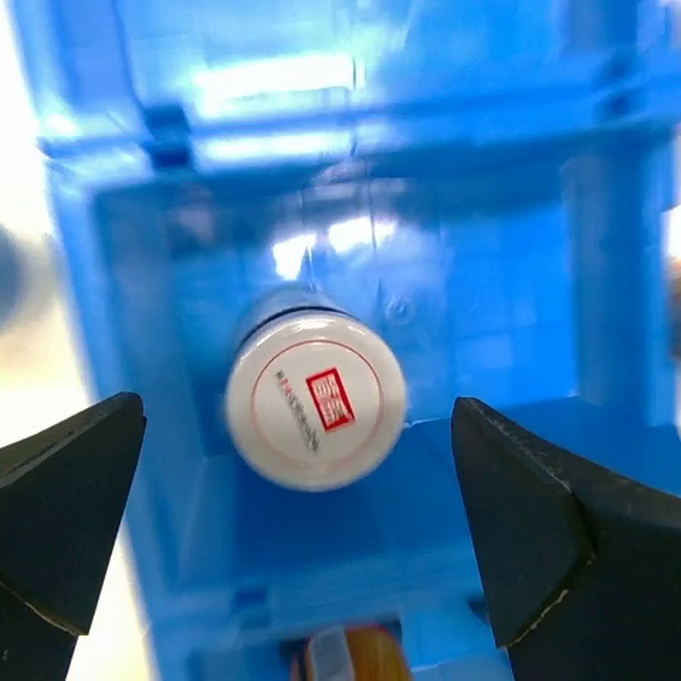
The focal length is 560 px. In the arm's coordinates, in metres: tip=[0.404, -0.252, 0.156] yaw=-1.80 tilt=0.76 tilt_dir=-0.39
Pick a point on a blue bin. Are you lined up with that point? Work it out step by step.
Blue bin: at (291, 149)
Spot straight below the gripper: (280, 376)
Error right in the picture ~ 0.003 m
Error up in the picture ~ 0.072 m
Picture right, in the arm's axes = (cos(yaw), sin(yaw)) = (cos(-1.80), sin(-1.80)) = (-0.227, -0.974)
Picture up, in the arm's axes = (-sin(yaw), cos(yaw)) = (0.974, -0.227)
Move = error right * picture right + error up * picture up = 0.003 * (-0.227, -0.974) + 0.072 * (0.974, -0.227) = (0.069, -0.019) m
Target = tip + move = (0.404, -0.252) + (0.069, -0.019) = (0.473, -0.271) m
Length of the move = sqrt(0.069**2 + (-0.019)**2) = 0.072 m
Lined up (within 0.02 m)? 0.072 >= 0.02, so no
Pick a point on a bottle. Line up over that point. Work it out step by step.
Bottle: at (317, 390)
Spot straight below the gripper: (280, 376)
Error right in the picture ~ 0.013 m
Error up in the picture ~ -0.005 m
Picture right, in the arm's axes = (cos(yaw), sin(yaw)) = (cos(-1.80), sin(-1.80)) = (-0.227, -0.974)
Picture up, in the arm's axes = (-sin(yaw), cos(yaw)) = (0.974, -0.227)
Move = error right * picture right + error up * picture up = 0.013 * (-0.227, -0.974) + (-0.005) * (0.974, -0.227) = (-0.008, -0.012) m
Target = tip + move = (0.404, -0.252) + (-0.008, -0.012) = (0.396, -0.264) m
Length of the move = sqrt((-0.008)**2 + (-0.012)**2) = 0.014 m
Lined up before the move (within 0.02 m)? 0.014 < 0.02, so yes
